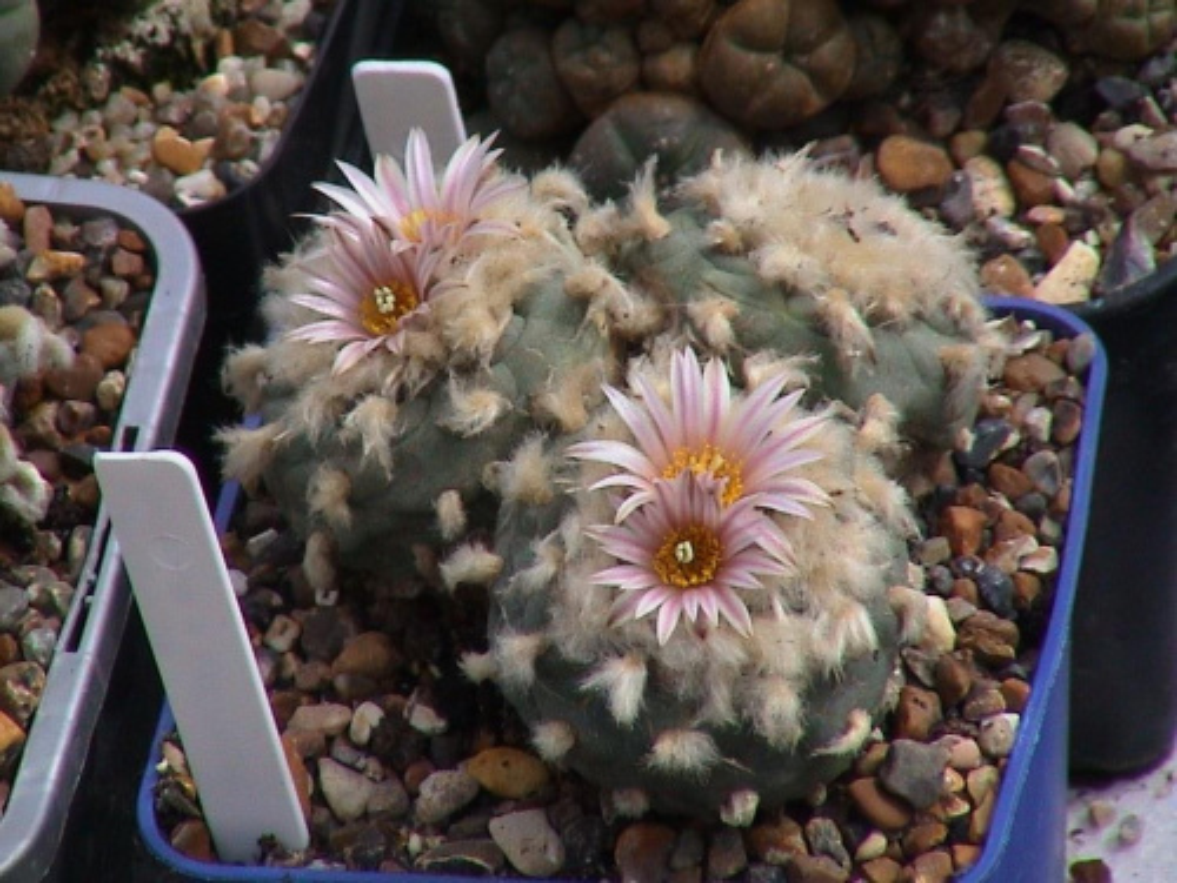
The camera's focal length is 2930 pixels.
Is the breadth of the lophophora cactus at 632,443 smaller than 10cm? True or false?
false
How wide does the green cactus body at 712,676 measure? Tell me briefly.
About 7.3cm across.
Actual length of the brown pebble at 297,773, please. Answer in a sentence.
My estimate is 1.7cm.
what is distance of the blank label tag at 203,653 to the camera
Answer in a sentence.
I'd estimate 51.8cm.
I need the width of the blank label tag at 203,653. Tell me briefly.
1.7cm wide.
